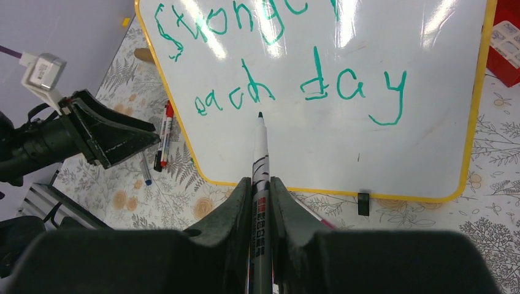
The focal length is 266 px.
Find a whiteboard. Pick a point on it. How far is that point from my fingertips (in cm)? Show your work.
Where the fingertips would meet: pixel (260, 182), depth ~ 14.9 cm
Whiteboard: pixel (344, 154), depth ~ 31.1 cm
Forward = object depth - fingertip depth = 31.1 - 14.9 = 16.2 cm
Right of the fingertips ~ 9.6 cm
Down from the fingertips ~ -1.3 cm
Total distance = sqrt(forward**2 + right**2 + down**2) = sqrt(16.2**2 + 9.6**2 + (-1.3)**2) = 18.9 cm
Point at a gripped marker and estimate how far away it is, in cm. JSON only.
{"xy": [260, 154], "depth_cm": 15.8}
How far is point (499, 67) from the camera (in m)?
0.309
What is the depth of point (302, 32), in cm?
25.9
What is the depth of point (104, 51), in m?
0.769
